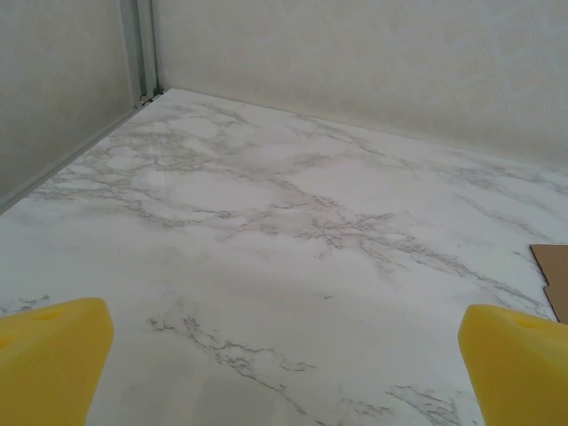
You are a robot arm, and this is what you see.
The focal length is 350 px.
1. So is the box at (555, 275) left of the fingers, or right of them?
right
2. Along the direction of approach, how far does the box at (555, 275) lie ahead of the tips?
5.9 in
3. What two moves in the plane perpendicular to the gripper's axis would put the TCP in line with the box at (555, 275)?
right: 8.5 in; down: 4.3 in
